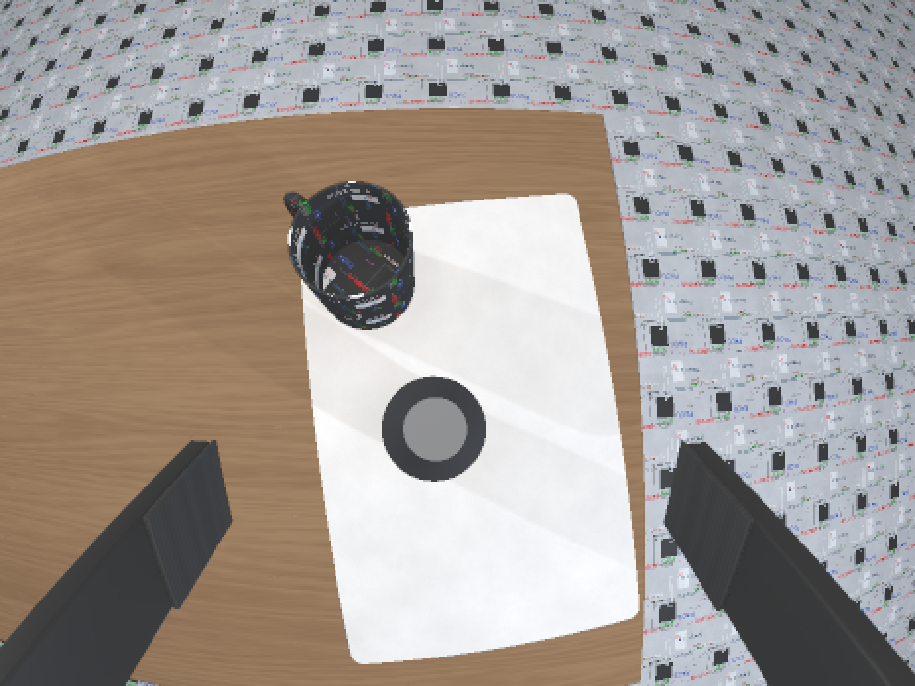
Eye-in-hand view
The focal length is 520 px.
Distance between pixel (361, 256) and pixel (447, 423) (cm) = 23
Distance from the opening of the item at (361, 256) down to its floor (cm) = 10
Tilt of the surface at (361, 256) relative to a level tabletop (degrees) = 0
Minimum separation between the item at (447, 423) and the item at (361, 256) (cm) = 6
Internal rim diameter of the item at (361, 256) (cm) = 8
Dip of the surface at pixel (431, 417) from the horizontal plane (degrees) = 0
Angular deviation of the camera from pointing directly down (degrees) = 10
